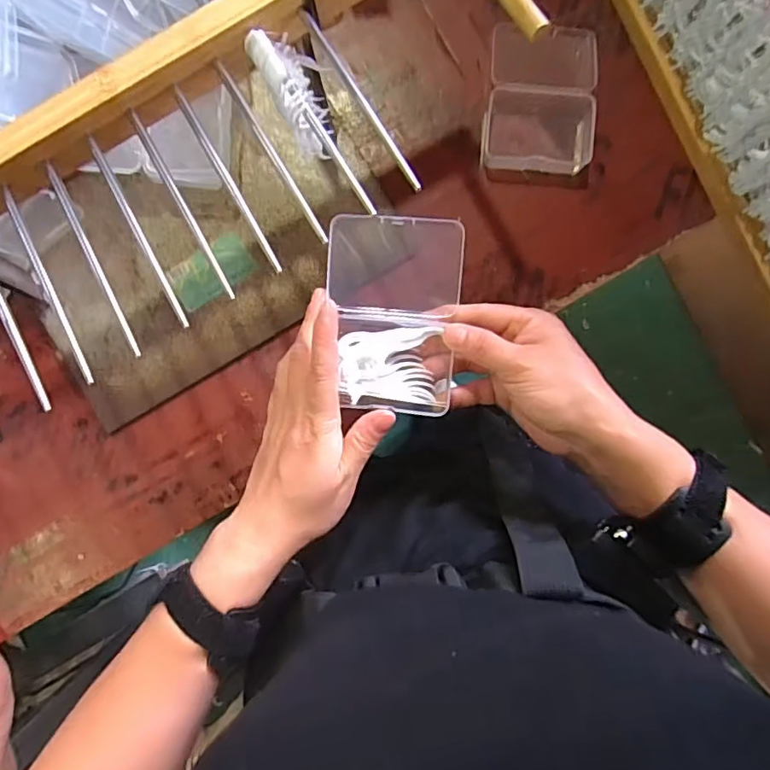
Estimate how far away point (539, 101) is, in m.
0.44
